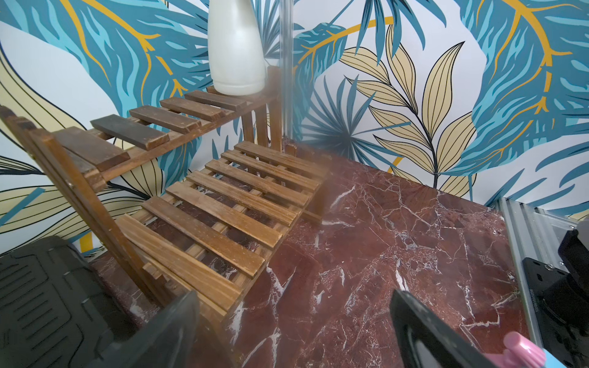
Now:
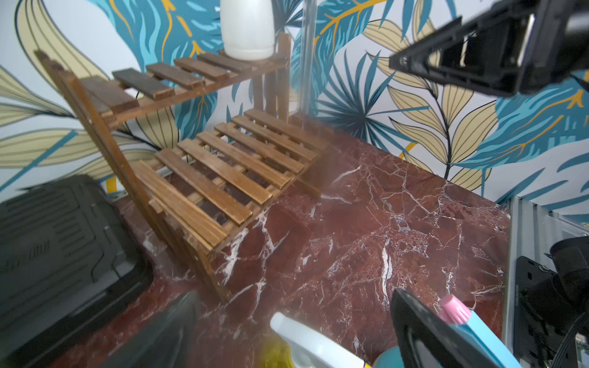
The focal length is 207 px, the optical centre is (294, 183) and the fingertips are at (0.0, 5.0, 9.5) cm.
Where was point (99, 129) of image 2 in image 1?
[81, 192]
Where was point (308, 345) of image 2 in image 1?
out of view
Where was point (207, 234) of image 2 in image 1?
[217, 296]
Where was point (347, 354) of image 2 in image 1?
out of view
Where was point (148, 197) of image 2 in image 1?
[142, 261]
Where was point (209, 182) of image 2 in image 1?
[209, 230]
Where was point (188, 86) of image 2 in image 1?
[183, 129]
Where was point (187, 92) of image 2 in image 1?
[182, 136]
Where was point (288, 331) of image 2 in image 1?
out of view
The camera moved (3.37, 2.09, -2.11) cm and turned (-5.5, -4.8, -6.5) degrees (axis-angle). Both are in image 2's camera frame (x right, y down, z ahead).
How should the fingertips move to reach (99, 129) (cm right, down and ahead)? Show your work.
Match in image 1: (81, 192)
Lens distortion: small, but non-square pixels can throw off triangulation
Estimated depth ~ 19.9 cm
Right of the camera ~ -18.9 cm
Down from the camera ~ -4.9 cm
Offset = (right, down, depth) - fingertips = (-18.9, -4.9, 19.9) - (0.0, 5.0, 9.5) = (-18.9, -9.9, 10.4) cm
Between the fingers? no
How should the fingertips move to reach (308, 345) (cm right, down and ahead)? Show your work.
Match in image 1: out of view, so can't triangulate
Estimated depth ~ 15.8 cm
Right of the camera ~ 1.1 cm
Down from the camera ~ 11.7 cm
Offset = (right, down, depth) - fingertips = (1.1, 11.7, 15.8) - (0.0, 5.0, 9.5) = (1.1, 6.7, 6.3) cm
Between the fingers? no
